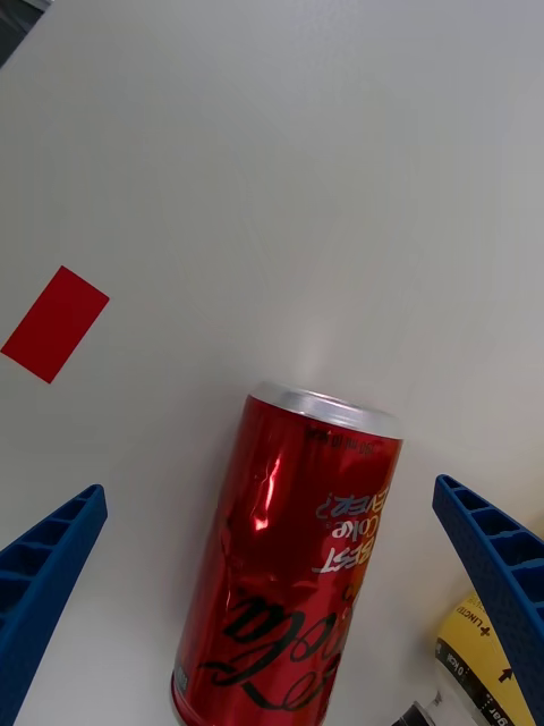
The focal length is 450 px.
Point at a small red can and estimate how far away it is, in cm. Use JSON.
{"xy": [291, 538], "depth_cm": 12.3}
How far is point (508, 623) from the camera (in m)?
0.098
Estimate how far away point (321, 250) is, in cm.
17.4
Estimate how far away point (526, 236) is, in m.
0.197
